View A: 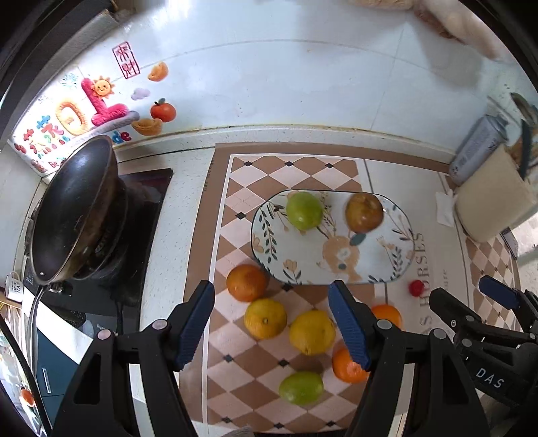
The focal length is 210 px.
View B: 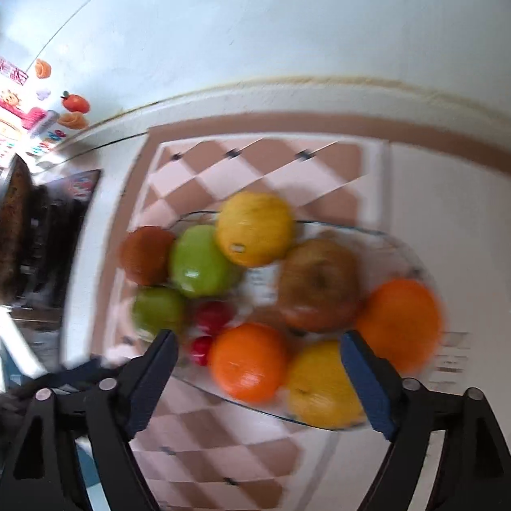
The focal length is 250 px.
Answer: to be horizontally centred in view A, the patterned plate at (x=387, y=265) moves left.
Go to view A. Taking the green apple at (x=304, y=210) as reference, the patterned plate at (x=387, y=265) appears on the right side in the photo.
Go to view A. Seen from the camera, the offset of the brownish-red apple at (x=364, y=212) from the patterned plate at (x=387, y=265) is 5.3 cm to the left, 8.6 cm up and 1.5 cm back.
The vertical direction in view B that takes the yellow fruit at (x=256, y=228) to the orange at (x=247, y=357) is down.
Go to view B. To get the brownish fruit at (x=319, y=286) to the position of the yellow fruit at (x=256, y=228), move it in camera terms 3.8 cm to the left, 3.6 cm up and 1.0 cm forward.
